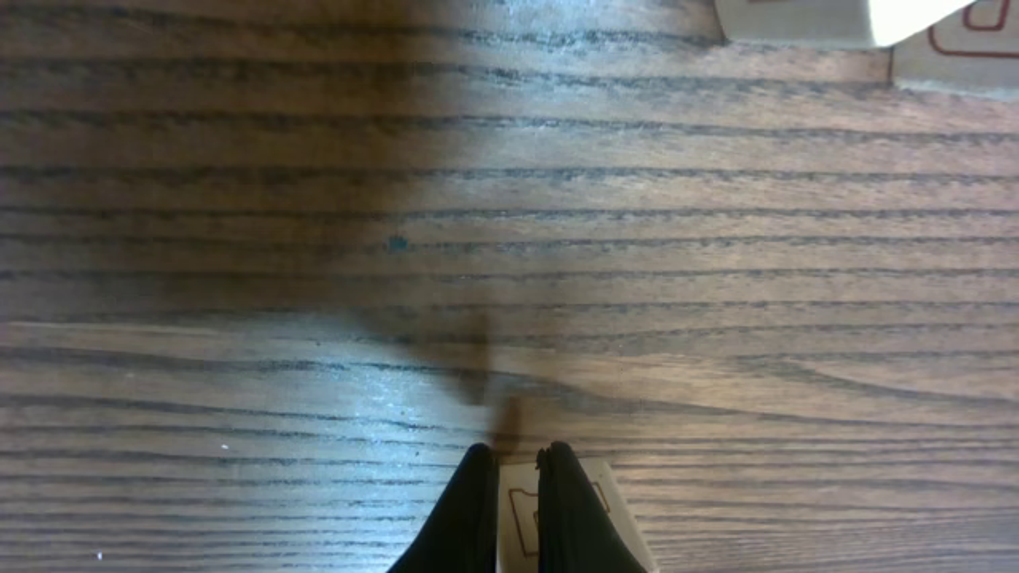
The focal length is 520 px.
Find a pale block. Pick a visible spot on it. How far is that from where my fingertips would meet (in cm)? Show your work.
Where the fingertips would meet: pixel (507, 470), depth: about 9.5 cm
Pale block: pixel (851, 24), depth: about 5.8 cm
Ahead = object depth - fingertip depth = 5.8 - 9.5 = -3.7 cm
Right of the fingertips: about 3.9 cm
Down from the fingertips: about -6.4 cm
Total distance = sqrt(ahead^2 + right^2 + down^2) = sqrt((-3.7)^2 + 3.9^2 + (-6.4)^2) = 8.4 cm
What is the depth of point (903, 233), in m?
0.108
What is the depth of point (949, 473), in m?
0.151
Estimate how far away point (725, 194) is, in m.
0.095
